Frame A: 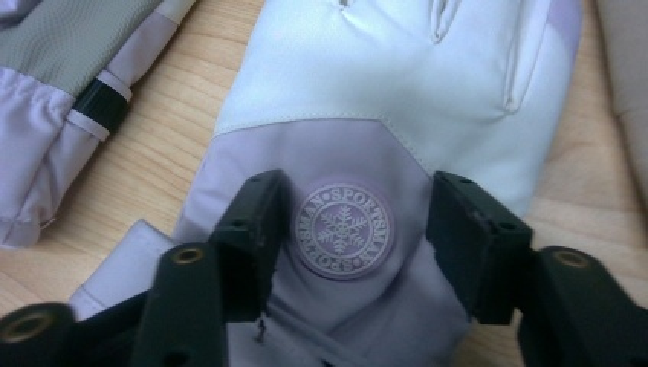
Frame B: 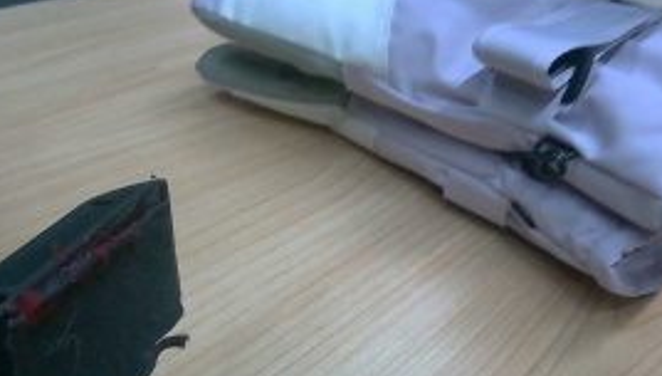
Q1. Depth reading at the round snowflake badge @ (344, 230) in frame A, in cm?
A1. 9.3 centimeters

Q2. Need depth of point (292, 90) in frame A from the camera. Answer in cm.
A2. 9.5 centimeters

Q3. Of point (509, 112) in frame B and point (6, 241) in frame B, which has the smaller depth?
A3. point (509, 112) in frame B

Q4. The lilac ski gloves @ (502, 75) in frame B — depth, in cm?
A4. 16.2 centimeters

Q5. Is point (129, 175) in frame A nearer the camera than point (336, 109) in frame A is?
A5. no

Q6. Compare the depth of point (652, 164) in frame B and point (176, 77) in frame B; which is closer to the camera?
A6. point (652, 164) in frame B

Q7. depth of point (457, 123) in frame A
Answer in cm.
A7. 8.8 centimeters

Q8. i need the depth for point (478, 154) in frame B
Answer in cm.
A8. 18.7 centimeters

